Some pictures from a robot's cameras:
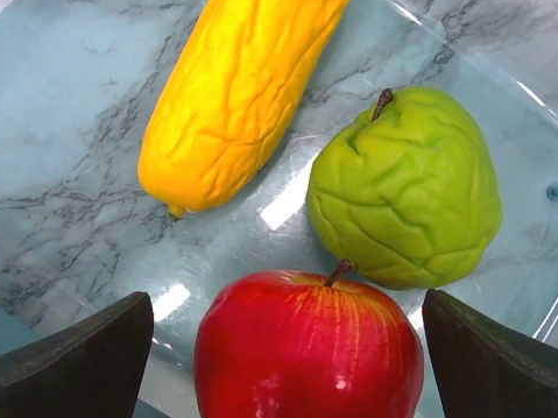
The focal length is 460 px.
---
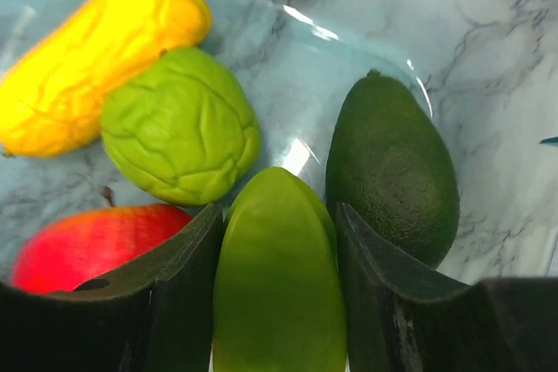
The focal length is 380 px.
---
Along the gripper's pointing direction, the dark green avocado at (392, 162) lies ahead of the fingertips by 21 millimeters.
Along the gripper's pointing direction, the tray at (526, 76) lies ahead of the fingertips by 92 millimeters.
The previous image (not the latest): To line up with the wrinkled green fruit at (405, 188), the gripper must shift right.
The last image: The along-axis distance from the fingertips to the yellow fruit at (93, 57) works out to 65 millimeters.
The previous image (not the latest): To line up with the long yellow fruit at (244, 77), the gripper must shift left.
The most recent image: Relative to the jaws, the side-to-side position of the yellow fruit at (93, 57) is 85 millimeters to the left.
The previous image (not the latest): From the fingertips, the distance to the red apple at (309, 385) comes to 35 millimeters.
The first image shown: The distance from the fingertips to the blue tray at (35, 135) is 143 millimeters.
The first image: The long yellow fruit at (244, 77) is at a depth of 157 millimeters.
